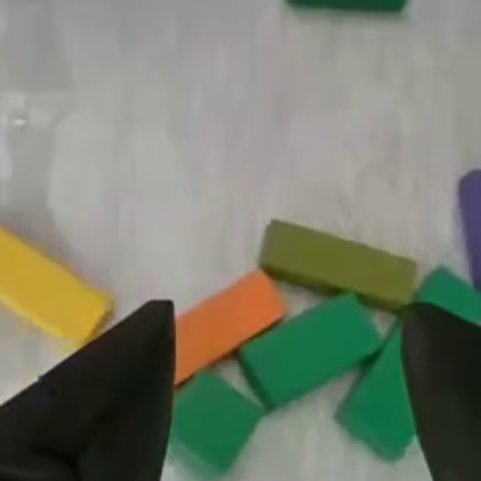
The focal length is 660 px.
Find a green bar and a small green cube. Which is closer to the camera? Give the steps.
Green bar: pixel (324, 340), depth ≈ 28.6 cm
Small green cube: pixel (217, 415), depth ≈ 25.6 cm
Depths: 25.6 < 28.6
Closer to the camera: small green cube
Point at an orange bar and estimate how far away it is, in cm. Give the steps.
Location: (239, 310)
Opposite edges: (204, 300), (234, 348)
Size in pixels = √((234 - 204)² + (348 - 300)²) = 57 px
Physical size ≈ 2.4 cm
Distance = focal length × physical size / size in pixels = 660 × 2.4 / 57 = 27.8 cm
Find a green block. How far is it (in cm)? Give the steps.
Location: (316, 259)
Opposite edges: (263, 244), (413, 288)
Size in pixels = √((413 - 263)² + (288 - 244)²) = 156 px
Physical size ≈ 7.3 cm
Distance = focal length × physical size / size in pixels = 660 × 7.3 / 156 = 30.9 cm
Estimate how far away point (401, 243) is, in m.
0.33
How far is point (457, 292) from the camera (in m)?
0.31
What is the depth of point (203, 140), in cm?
33.5
